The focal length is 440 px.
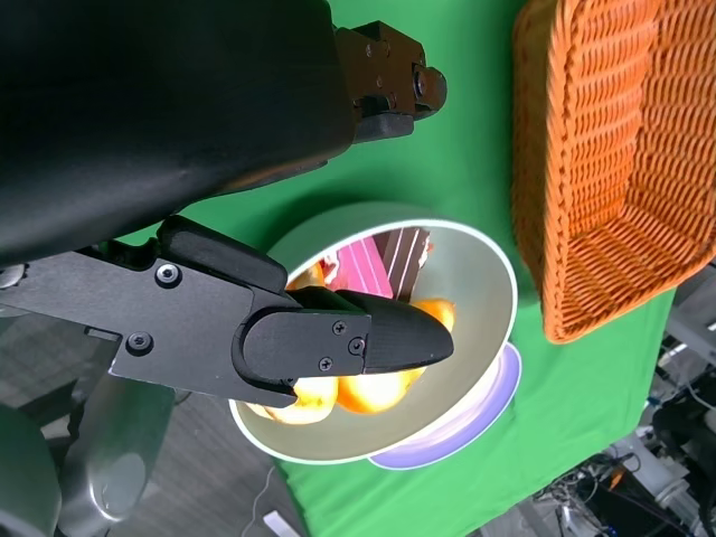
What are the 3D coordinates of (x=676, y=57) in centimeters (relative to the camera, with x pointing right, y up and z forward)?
(23.4, 16.0, 32.6)

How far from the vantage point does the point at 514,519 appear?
2340 mm

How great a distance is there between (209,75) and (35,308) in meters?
0.06

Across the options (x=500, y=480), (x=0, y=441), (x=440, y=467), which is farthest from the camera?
(x=500, y=480)

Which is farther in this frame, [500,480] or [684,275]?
[500,480]

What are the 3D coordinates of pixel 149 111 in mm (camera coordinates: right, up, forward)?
(-33, 24, 67)

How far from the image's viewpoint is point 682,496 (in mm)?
2262

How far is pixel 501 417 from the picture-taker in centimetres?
58.3

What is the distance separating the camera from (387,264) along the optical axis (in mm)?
334

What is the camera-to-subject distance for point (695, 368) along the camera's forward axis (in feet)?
5.69

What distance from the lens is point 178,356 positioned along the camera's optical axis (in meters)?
0.10

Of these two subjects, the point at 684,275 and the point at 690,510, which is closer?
the point at 684,275

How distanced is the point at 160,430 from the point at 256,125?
0.54 metres

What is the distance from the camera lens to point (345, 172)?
0.31 meters

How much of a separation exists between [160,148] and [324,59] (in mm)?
43

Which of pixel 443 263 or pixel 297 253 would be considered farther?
pixel 443 263

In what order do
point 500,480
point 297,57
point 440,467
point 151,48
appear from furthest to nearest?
point 500,480
point 440,467
point 297,57
point 151,48

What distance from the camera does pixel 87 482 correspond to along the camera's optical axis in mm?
413

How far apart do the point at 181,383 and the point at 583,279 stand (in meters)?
0.39

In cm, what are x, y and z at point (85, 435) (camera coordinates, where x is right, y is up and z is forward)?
(-28.0, -16.6, 43.2)

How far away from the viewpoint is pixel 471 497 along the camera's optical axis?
0.69m

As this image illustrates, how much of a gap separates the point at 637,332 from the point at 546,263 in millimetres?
390

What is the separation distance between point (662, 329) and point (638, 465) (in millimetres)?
2322
